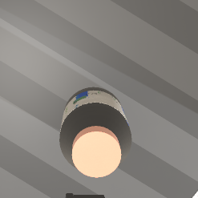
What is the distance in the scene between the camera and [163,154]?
1.296 feet

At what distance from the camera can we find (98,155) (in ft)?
0.945

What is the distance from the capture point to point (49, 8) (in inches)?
14.47

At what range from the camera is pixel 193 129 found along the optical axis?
391 millimetres

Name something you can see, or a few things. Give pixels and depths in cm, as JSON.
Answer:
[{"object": "bottle", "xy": [95, 132], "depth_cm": 28.5}]

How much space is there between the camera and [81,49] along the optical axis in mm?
375
